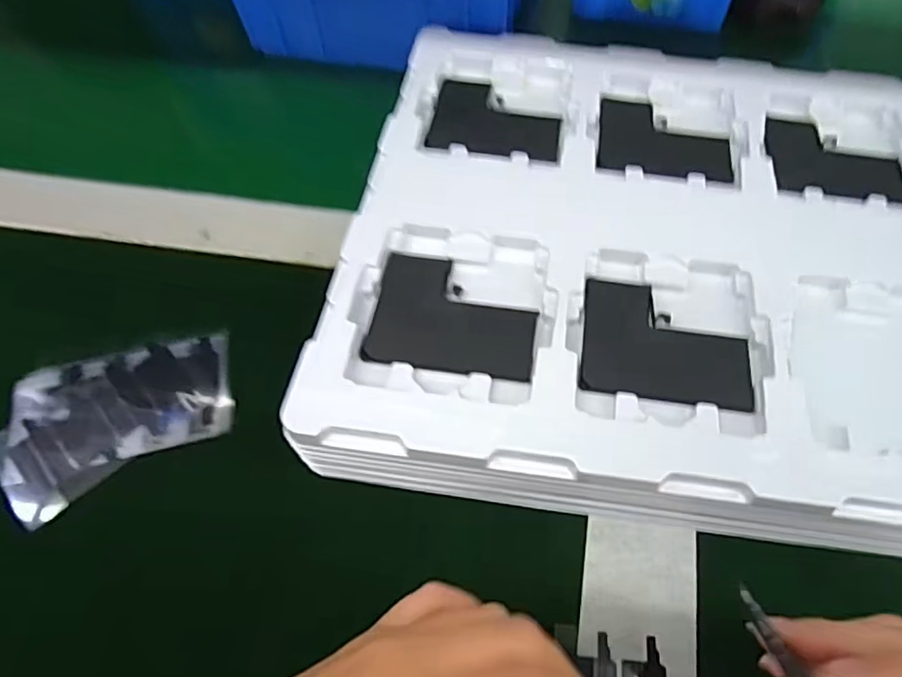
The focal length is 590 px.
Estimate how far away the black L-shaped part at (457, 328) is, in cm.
27.9
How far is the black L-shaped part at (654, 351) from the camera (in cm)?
27.5
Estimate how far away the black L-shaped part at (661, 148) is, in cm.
34.8
